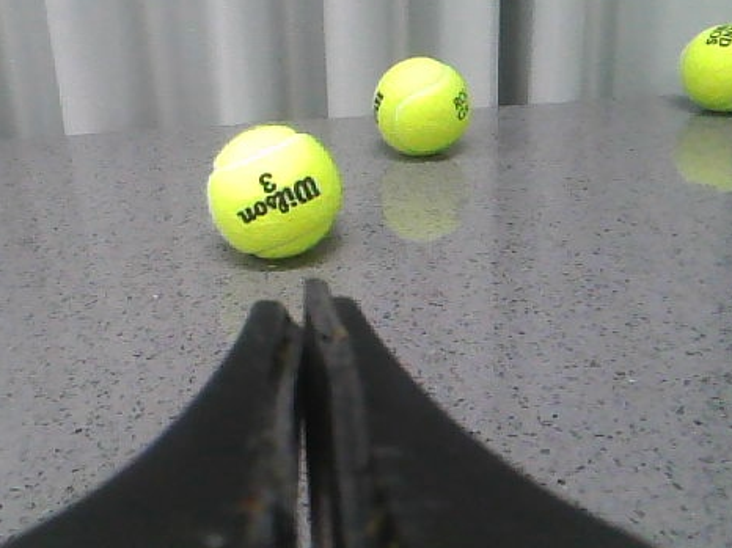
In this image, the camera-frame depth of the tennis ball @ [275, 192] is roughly 36.4 centimeters.
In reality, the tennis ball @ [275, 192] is 6.6 centimeters wide.
